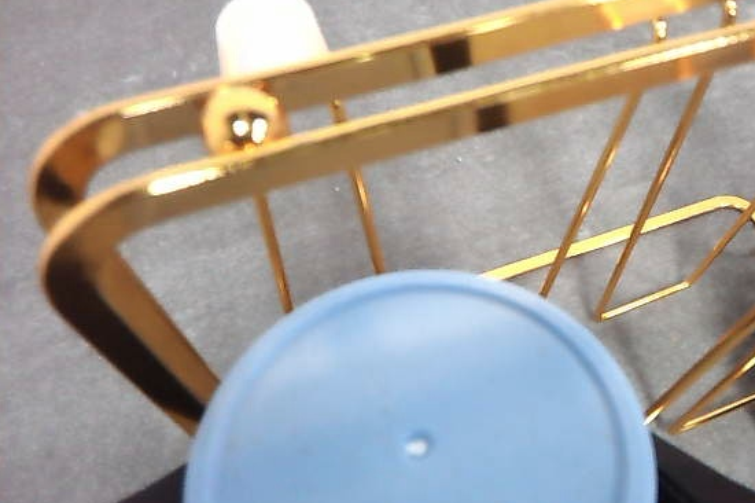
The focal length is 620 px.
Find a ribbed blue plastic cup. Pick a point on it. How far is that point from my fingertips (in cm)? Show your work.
Where the fingertips would meet: pixel (438, 429), depth: about 13.3 cm
Ribbed blue plastic cup: pixel (423, 456), depth: about 8.2 cm
Forward = object depth - fingertip depth = 8.2 - 13.3 = -5.1 cm
Right of the fingertips: about -0.2 cm
Down from the fingertips: about -0.7 cm
Distance = sqrt(forward^2 + right^2 + down^2) = sqrt((-5.1)^2 + (-0.2)^2 + (-0.7)^2) = 5.2 cm
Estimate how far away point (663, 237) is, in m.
0.28
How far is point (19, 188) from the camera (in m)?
0.29
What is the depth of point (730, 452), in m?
0.23
